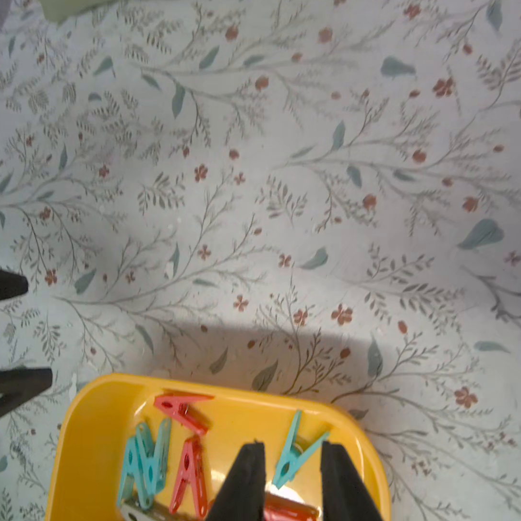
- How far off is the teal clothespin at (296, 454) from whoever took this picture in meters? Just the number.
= 0.254
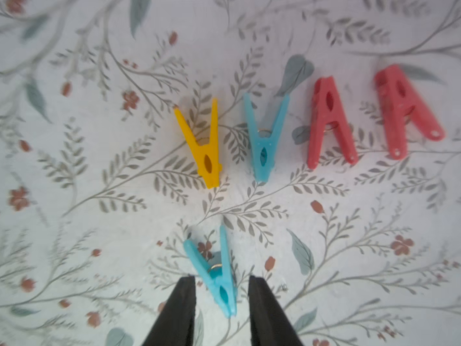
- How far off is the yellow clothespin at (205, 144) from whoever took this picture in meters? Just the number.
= 0.155
